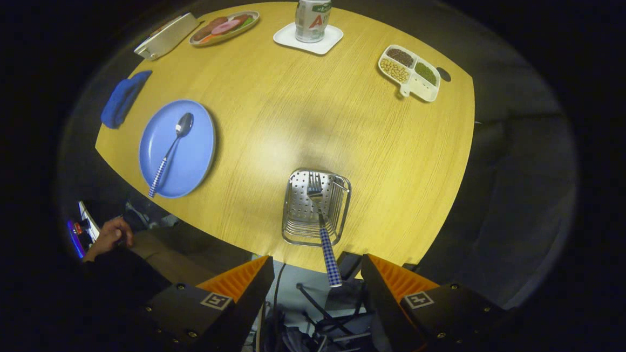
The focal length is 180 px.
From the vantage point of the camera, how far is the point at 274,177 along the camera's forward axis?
0.297 meters

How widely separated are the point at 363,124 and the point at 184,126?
13.22 inches

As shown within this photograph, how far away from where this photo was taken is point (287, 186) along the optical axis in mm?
275

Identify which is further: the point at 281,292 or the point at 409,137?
the point at 281,292

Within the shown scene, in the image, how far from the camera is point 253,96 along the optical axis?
0.284m

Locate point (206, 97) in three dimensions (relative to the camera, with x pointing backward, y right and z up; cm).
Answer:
(-27.5, -21.3, 18.6)

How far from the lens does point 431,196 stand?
317 mm

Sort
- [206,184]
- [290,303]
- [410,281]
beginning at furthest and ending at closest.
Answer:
[290,303]
[206,184]
[410,281]

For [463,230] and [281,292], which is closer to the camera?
[463,230]

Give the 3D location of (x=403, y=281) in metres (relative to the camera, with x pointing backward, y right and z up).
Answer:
(-0.083, 0.058, -0.076)

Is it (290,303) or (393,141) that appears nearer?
(393,141)

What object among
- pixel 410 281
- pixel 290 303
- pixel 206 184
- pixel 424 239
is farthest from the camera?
pixel 290 303

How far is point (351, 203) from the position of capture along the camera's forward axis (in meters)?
0.305

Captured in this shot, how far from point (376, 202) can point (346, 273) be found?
0.186 m

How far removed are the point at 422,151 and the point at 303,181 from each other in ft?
0.822

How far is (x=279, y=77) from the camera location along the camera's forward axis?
283mm

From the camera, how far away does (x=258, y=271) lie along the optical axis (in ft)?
0.345

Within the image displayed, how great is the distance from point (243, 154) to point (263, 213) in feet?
0.410

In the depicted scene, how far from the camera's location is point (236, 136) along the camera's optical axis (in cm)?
28.8

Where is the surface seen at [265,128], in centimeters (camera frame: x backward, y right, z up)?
(-29.1, -8.3, 9.6)

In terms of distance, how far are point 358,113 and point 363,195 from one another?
0.567ft

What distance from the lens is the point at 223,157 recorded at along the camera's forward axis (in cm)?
28.8

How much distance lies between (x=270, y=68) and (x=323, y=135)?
0.636 feet
